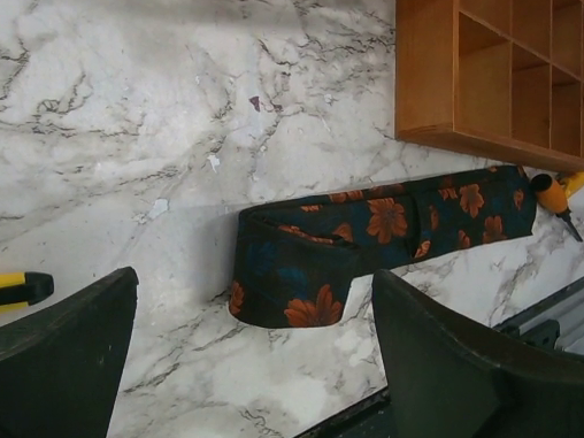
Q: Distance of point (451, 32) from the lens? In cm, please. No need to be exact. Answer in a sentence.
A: The depth of point (451, 32) is 32 cm.
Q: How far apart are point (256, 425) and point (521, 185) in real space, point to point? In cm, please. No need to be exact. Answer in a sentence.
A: distance from point (256, 425) to point (521, 185) is roughly 37 cm
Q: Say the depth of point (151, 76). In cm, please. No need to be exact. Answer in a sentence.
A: Measured from the camera, point (151, 76) is 22 cm away.
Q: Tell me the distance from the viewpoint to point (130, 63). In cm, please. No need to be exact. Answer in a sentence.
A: The depth of point (130, 63) is 21 cm.
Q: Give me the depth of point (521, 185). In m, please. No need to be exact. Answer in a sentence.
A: In this image, the depth of point (521, 185) is roughly 0.48 m.
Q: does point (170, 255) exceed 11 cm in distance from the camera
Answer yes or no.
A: yes
